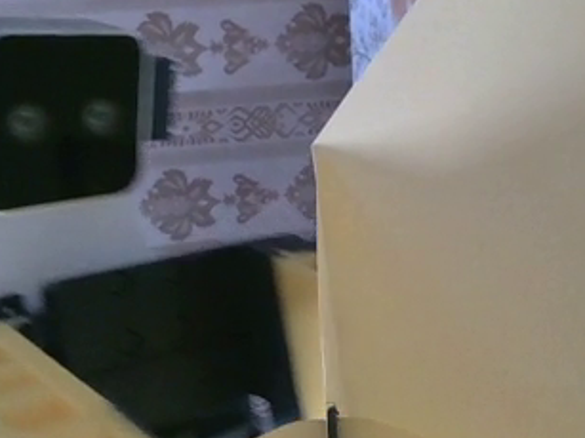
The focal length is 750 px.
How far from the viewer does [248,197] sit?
0.70 m

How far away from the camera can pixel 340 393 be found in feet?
0.56

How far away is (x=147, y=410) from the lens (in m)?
0.19

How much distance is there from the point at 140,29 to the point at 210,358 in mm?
500

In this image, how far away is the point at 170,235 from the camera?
27.80 inches

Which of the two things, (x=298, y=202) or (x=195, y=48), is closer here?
(x=195, y=48)

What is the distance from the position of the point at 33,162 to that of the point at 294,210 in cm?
54.3

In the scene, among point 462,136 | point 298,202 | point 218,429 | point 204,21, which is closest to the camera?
point 462,136

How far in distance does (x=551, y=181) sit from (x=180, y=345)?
0.334ft

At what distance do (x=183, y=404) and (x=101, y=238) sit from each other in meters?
0.05

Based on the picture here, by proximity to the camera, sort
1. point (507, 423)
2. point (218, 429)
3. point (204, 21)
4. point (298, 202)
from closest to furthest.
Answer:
point (507, 423) → point (218, 429) → point (204, 21) → point (298, 202)

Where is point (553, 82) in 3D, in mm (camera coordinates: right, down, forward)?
(61, -32, 170)

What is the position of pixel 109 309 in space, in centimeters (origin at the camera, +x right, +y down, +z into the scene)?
(-4.4, 2.2, 18.5)

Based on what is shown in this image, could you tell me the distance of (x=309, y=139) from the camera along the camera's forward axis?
69.4 cm

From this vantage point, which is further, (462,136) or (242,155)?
(242,155)

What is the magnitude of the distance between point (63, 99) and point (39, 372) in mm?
69

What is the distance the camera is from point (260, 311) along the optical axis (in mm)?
202

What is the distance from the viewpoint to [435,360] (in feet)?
0.56

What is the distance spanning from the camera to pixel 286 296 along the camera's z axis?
191mm

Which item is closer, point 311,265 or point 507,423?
point 507,423

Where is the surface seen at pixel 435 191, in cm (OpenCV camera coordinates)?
(3.6, -0.7, 18.4)

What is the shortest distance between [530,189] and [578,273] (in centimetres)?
2.2

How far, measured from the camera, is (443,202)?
0.600ft
